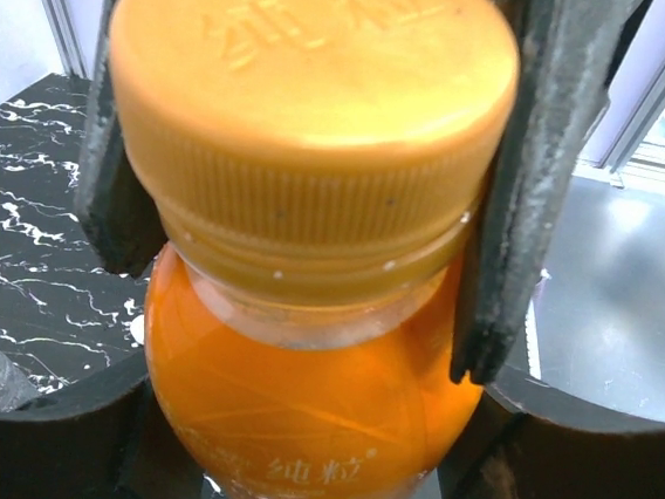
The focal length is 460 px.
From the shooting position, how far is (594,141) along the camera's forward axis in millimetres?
797

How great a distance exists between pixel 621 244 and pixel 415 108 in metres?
0.754

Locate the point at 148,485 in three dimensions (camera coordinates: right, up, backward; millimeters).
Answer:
(-34, -43, -80)

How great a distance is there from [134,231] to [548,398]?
0.075 metres

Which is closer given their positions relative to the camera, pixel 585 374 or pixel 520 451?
pixel 520 451

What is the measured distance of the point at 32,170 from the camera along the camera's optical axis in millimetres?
659

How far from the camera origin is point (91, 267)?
54.3cm

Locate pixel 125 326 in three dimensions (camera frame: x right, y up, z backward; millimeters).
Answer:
(-225, -83, -490)

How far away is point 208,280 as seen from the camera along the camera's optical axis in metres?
0.060

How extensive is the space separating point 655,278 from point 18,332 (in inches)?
31.23

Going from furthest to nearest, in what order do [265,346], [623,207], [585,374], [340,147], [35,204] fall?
1. [623,207]
2. [35,204]
3. [585,374]
4. [265,346]
5. [340,147]

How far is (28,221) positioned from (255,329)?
2.128 ft

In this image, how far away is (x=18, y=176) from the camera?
0.647 m

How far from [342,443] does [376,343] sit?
1.8 centimetres

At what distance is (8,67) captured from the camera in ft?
2.556

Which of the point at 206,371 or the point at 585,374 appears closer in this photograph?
the point at 206,371

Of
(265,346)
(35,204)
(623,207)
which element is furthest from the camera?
(623,207)

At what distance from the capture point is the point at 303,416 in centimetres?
6.8

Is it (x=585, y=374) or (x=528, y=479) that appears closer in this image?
(x=528, y=479)

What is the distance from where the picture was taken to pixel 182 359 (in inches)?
2.79

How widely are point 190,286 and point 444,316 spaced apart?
0.128 ft

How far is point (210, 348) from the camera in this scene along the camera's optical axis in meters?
0.068

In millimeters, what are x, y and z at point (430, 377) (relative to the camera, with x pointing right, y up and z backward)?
(16, -20, -72)
